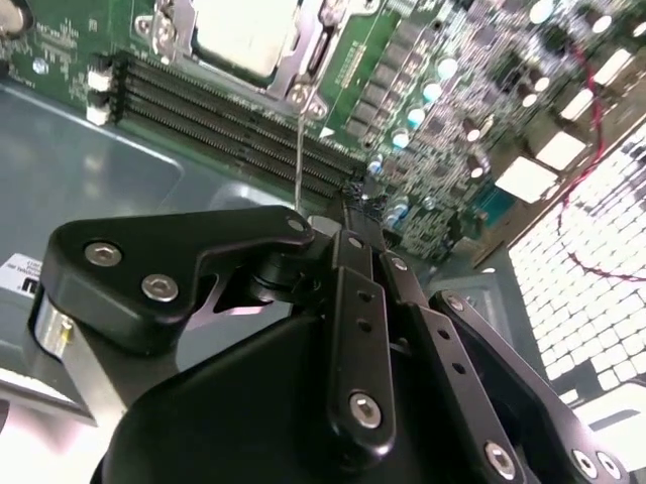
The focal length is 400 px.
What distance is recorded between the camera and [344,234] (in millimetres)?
121

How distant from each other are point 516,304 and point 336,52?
14.5 cm

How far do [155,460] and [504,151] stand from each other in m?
0.201

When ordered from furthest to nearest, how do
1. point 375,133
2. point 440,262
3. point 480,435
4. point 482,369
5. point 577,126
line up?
point 440,262 > point 375,133 > point 577,126 > point 482,369 > point 480,435

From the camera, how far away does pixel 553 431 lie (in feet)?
0.267

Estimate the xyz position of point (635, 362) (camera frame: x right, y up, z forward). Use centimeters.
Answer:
(9.7, -3.8, 12.3)

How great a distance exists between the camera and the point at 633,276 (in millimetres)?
135

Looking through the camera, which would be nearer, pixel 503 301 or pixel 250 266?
pixel 250 266

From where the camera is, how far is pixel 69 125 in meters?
0.221

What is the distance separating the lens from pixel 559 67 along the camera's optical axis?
0.179 meters

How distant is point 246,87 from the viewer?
20.5 centimetres

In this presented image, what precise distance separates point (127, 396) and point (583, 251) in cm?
16.8

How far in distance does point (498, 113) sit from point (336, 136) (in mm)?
82

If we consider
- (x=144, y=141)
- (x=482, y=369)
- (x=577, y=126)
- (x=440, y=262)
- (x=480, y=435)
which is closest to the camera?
(x=480, y=435)

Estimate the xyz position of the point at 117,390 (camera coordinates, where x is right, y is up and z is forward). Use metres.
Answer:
(-0.032, -0.024, 0.063)

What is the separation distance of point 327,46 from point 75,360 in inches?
6.57

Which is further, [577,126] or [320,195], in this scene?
[320,195]

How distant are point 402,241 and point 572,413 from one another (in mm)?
173

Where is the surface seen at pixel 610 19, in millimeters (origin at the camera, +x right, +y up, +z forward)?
(114, 87, 156)

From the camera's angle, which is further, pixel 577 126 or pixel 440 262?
pixel 440 262

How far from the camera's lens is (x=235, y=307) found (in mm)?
103

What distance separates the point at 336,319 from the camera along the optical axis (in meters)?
0.080

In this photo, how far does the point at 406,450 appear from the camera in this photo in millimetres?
67
